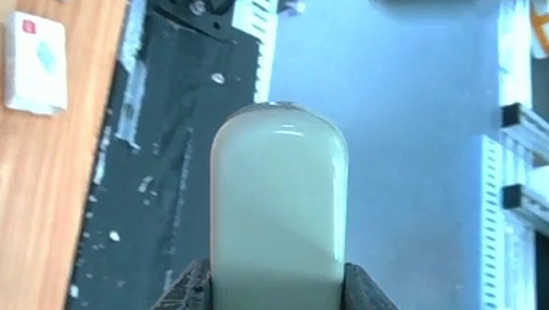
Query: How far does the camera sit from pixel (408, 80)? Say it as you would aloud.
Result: Six hundred sixty-eight millimetres.
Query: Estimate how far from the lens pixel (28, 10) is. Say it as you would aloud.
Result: Four hundred one millimetres.
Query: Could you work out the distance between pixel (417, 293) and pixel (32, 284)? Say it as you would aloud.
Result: Three hundred seventy-three millimetres.
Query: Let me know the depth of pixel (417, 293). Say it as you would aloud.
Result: Six hundred four millimetres.
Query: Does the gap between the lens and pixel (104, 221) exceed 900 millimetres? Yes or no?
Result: No.
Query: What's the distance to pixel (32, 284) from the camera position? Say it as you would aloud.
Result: Three hundred sixty-four millimetres.
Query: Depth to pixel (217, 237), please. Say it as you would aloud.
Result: One hundred twenty-five millimetres.
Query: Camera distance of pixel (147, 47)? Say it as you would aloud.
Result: Four hundred fifty-five millimetres.
